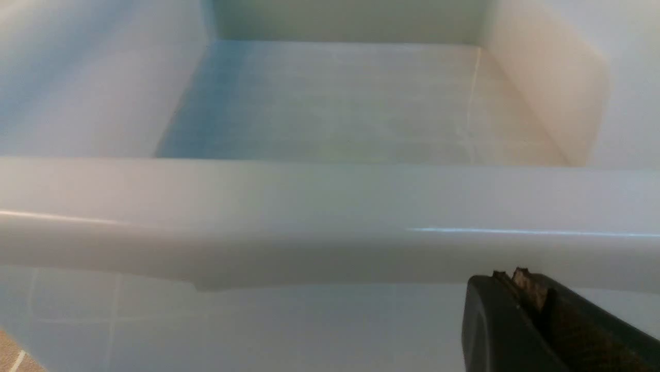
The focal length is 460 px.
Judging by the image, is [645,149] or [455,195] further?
[645,149]

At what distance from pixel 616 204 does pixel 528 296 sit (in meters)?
0.049

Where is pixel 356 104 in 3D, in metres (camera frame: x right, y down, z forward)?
(0.025, -0.091, 0.481)

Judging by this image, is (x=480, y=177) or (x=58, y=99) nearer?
(x=480, y=177)

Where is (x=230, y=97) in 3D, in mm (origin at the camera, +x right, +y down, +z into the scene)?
(-105, -98, 485)

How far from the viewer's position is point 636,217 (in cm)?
12.7

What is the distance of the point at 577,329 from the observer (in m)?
0.090

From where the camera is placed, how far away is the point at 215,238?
12.4 cm

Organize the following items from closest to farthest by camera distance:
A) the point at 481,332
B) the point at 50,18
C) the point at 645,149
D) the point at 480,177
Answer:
the point at 481,332 < the point at 480,177 < the point at 50,18 < the point at 645,149

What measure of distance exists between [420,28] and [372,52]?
0.070 meters

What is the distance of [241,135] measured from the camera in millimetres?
434

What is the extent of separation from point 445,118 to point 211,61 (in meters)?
0.279

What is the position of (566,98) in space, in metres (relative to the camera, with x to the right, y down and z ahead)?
(0.208, -0.082, 0.415)

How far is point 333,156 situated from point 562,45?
23.0 cm

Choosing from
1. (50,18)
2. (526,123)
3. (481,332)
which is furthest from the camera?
(526,123)

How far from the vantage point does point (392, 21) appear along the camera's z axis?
583mm

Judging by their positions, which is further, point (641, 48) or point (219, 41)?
point (219, 41)

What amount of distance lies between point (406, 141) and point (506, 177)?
296 millimetres

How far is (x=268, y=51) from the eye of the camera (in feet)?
1.888

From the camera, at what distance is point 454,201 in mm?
130

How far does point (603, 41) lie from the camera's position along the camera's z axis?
0.368 m

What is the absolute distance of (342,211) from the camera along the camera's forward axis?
12.7 cm

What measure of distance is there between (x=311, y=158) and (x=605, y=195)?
0.296 m
